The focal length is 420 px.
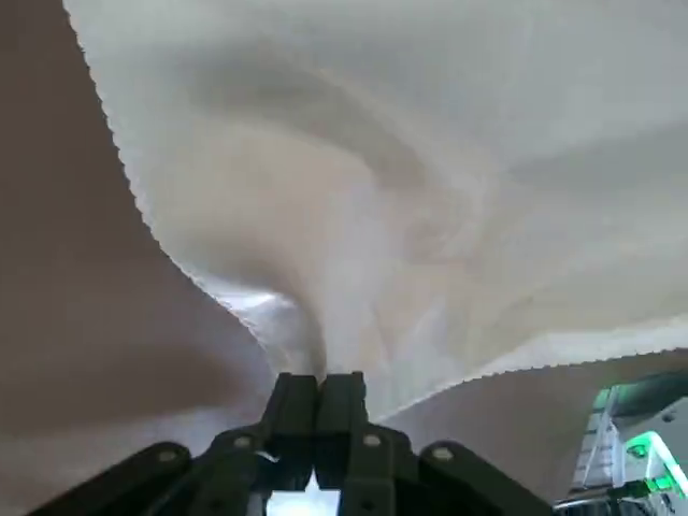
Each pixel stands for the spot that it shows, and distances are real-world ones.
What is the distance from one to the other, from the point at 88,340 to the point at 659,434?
46.3cm

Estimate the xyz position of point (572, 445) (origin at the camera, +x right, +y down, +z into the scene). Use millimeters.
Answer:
(229, 186, 419)

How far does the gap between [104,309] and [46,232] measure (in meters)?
0.060

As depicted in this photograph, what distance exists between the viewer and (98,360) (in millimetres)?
291

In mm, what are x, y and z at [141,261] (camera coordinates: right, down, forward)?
(-120, 0, 241)

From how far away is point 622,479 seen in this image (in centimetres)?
42.8

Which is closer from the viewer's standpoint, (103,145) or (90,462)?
(103,145)

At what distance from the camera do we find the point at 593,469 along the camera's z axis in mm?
458

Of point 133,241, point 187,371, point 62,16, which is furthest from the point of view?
point 187,371

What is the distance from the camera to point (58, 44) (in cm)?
17.0

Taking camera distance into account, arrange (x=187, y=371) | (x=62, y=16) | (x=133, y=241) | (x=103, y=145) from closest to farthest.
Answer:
(x=62, y=16)
(x=103, y=145)
(x=133, y=241)
(x=187, y=371)

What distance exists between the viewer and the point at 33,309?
0.257 m

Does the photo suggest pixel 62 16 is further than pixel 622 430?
No

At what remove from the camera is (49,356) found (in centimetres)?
28.4

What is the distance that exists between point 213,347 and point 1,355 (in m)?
0.141

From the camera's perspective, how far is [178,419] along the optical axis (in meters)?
0.342

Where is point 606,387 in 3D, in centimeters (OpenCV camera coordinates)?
(22.4, 10.8, 35.6)

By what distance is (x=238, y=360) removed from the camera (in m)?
0.300

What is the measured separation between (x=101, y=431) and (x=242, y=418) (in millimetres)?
118

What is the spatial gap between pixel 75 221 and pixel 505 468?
1.487 feet

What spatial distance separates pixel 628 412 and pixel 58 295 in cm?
47.5

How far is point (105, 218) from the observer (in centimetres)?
22.1

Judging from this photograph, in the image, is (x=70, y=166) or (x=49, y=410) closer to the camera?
(x=70, y=166)
